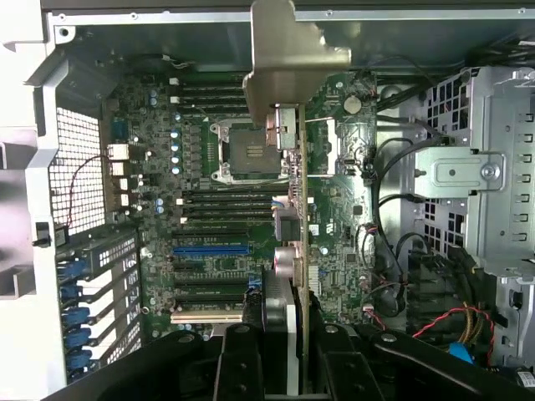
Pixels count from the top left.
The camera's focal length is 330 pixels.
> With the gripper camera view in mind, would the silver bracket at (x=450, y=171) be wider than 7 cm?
No.
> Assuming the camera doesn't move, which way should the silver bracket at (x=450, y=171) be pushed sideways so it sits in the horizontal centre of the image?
Left.
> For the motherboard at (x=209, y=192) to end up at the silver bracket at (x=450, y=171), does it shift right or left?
Right.
